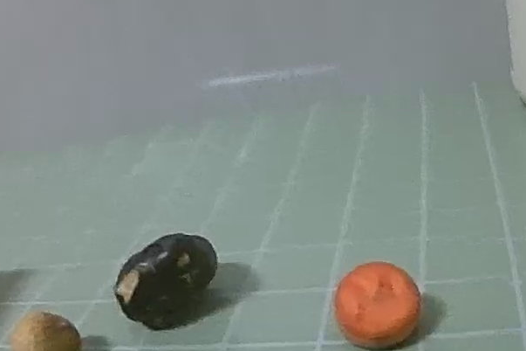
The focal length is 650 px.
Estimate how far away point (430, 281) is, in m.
0.254
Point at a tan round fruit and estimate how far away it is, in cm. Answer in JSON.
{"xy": [44, 343], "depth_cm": 23.4}
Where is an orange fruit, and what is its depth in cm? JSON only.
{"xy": [379, 300], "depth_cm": 22.0}
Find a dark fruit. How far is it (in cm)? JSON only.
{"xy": [160, 284], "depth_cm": 24.8}
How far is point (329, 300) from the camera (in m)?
0.258
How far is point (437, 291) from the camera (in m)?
0.248
